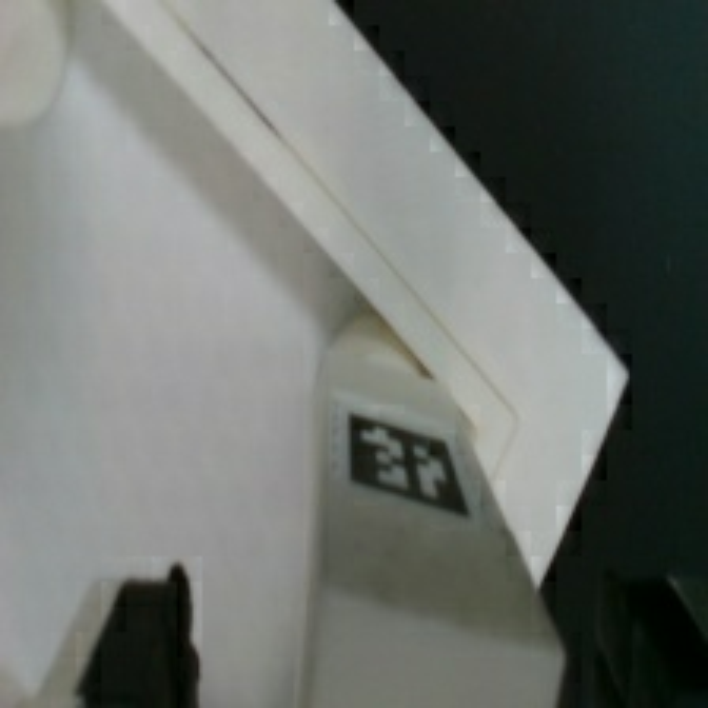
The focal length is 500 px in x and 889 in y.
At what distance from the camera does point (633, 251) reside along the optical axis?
0.155 metres

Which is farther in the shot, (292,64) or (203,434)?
(203,434)

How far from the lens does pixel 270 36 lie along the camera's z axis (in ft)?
0.375

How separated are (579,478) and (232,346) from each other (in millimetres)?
100

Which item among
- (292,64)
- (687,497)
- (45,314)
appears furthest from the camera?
(687,497)

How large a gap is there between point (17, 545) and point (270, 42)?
0.391 ft

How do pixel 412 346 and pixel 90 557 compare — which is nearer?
pixel 412 346

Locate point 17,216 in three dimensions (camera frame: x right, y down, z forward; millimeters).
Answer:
(-96, -21, 141)

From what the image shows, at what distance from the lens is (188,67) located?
0.114 m

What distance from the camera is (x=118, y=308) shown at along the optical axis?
146mm

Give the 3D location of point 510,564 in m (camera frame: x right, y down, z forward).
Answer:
(0.024, 0.019, 0.078)

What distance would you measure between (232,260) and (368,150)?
0.049m

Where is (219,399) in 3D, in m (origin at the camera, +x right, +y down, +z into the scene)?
(-0.042, 0.009, 0.152)

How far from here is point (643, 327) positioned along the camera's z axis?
0.158 m

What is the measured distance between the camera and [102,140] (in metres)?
0.140

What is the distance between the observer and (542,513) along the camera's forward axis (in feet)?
0.440

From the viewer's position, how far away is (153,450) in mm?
153

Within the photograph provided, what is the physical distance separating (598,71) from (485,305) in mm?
59

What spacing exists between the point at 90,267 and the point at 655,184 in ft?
0.553

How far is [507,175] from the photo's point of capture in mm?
150

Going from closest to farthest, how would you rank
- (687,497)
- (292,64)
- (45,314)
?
(292,64), (45,314), (687,497)

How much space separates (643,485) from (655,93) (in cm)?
7.0

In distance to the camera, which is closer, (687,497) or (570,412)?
(570,412)
